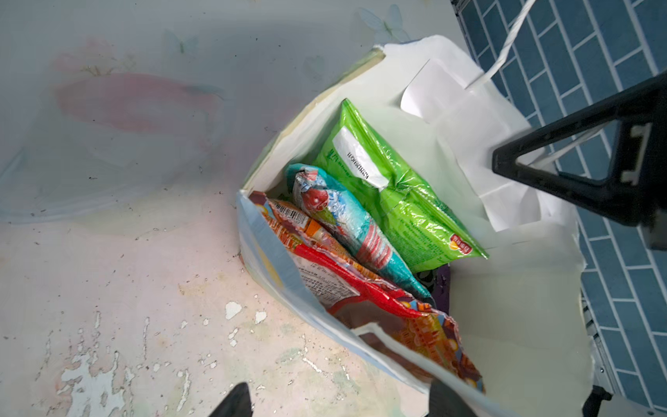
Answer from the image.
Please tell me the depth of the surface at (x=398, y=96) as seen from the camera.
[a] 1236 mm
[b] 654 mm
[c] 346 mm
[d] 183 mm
d
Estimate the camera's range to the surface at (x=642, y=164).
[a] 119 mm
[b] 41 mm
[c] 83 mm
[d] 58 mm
a
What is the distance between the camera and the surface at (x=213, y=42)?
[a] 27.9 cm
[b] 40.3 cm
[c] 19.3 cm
b
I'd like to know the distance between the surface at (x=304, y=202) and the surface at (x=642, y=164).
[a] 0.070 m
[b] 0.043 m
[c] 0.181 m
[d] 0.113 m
c
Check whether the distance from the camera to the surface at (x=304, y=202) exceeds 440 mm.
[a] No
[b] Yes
a
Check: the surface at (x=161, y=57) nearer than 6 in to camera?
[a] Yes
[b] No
b
